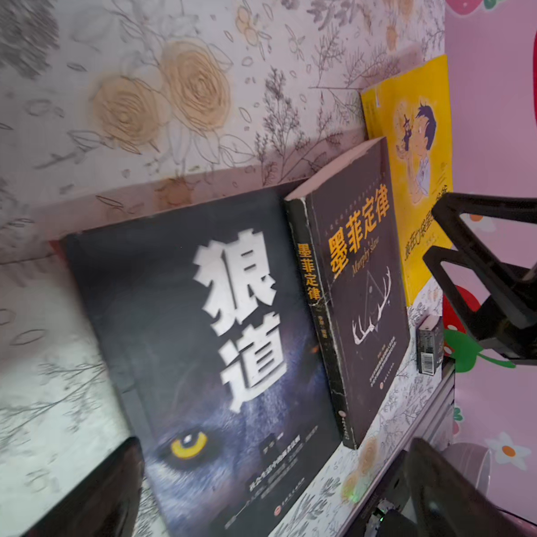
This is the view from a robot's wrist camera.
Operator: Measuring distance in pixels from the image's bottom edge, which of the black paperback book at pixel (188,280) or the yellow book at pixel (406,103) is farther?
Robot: the yellow book
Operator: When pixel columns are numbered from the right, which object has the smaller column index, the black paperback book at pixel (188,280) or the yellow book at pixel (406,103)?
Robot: the yellow book
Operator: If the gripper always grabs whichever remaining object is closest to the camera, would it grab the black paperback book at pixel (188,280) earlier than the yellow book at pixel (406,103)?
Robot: yes
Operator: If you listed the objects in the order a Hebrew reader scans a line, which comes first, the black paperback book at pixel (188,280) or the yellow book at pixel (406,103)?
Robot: the yellow book
